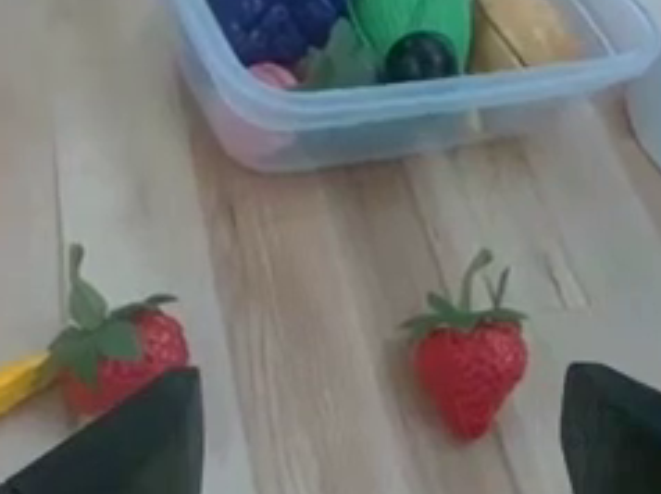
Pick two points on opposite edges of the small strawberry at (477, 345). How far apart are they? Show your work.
Real size ≈ 3.5 cm
Opposite edges: (424, 391), (518, 312)
Apparent size = sqrt((518 - 424)^2 + (391 - 312)^2) = 123 px
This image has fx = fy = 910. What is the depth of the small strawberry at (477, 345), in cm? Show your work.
Depth = focal length * real size / apparent size = 910 * 3.5 / 123 = 25.9 cm
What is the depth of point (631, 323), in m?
0.313
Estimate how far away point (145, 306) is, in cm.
23.1
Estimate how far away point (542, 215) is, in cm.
33.2
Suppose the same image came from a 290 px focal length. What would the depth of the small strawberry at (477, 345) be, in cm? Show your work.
Depth = focal length * real size / apparent size = 290 * 3.5 / 123 = 8.3 cm
